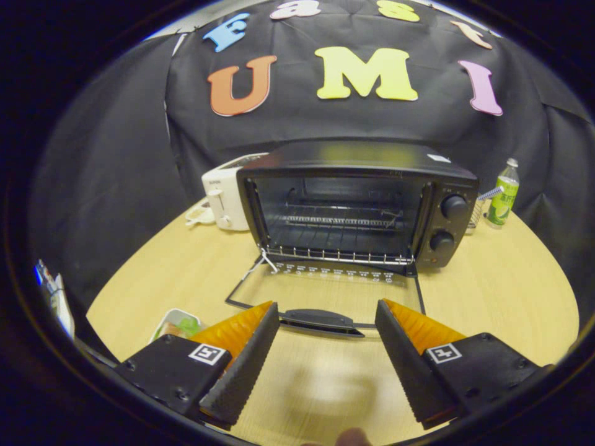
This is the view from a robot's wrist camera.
**Work out how far the point at 252,246 is from the camera's viewpoint. Round it.**
0.43 m

**How long would a straight line from the point at 356,358 to the point at 465,215 be? Round it.**
0.27 m

**Find a white appliance. Give the pixel, then the depth in meters. Answer none if you can't see it.**
224,199, 0.39 m

